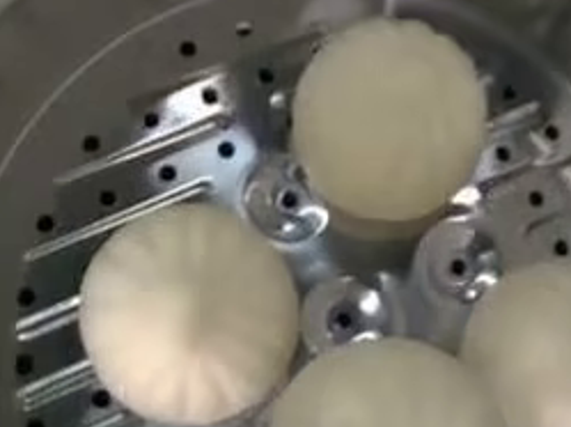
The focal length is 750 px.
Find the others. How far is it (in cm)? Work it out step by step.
Position in the image: (189, 313)
Opposite edges: (140, 218), (239, 415)
Apparent span = √((239 − 140)² + (415 − 218)²) = 220 px
Real span ≈ 7.5 cm
Distance from the camera = focal length × real span / apparent span = 750 × 7.5 / 220 = 25.6 cm
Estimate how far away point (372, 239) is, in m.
0.299
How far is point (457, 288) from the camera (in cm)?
29.9
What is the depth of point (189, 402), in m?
0.252
